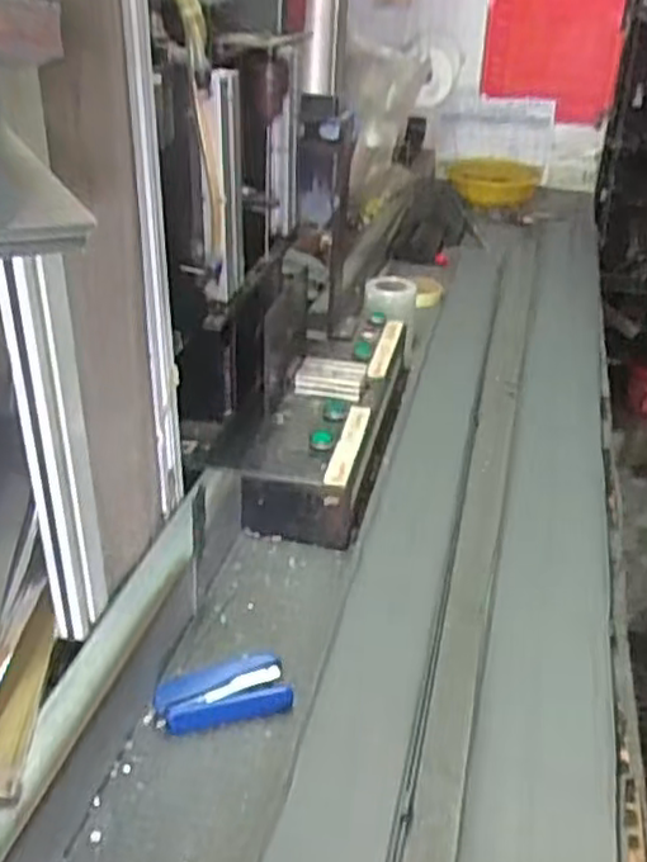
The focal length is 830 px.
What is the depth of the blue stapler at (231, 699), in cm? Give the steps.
Edges: (154, 716), (292, 685)
True size ≈ 11.8 cm
Size in pixels = √((292 − 154)² + (716 − 685)²) = 141 px
Depth = focal length × true size / size in pixels = 830 × 11.8 / 141 = 69.5 cm
